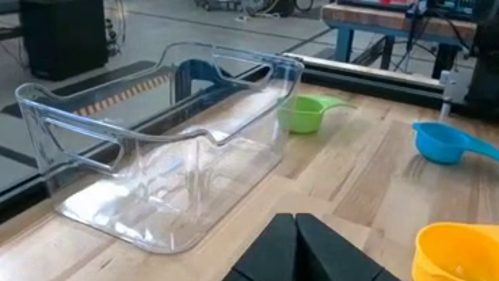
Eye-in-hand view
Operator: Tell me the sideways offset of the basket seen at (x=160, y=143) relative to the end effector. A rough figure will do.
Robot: 0.08 meters left
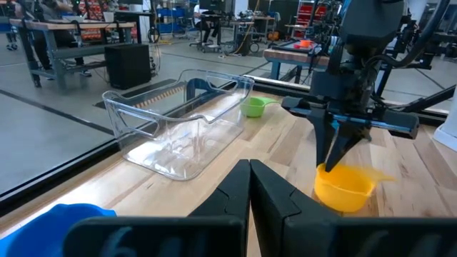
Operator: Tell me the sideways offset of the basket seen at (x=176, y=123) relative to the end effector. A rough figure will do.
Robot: 0.08 meters left
